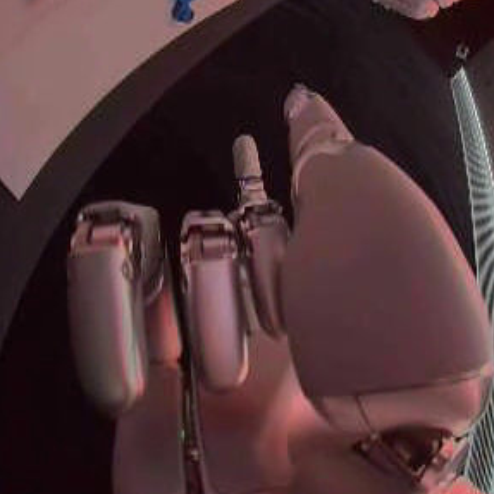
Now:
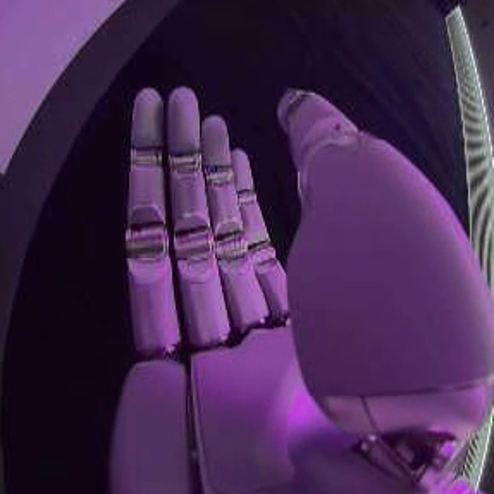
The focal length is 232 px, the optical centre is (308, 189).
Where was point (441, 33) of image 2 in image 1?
[447, 96]
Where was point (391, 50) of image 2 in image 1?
[397, 117]
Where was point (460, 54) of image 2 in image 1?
[465, 115]
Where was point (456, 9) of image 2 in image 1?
[461, 72]
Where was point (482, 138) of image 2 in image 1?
[489, 201]
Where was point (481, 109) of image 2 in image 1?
[487, 169]
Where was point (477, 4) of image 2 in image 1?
[480, 65]
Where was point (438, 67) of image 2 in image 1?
[443, 131]
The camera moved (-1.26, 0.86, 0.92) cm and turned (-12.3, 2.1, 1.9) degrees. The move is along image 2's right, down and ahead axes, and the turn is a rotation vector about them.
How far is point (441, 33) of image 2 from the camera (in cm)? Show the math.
Match in image 1: (447, 96)
Lens distortion: too large to triangulate
Depth ≈ 192.1 cm
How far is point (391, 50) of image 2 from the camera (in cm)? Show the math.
Match in image 1: (397, 117)
Lens distortion: too large to triangulate
Depth ≈ 115.9 cm
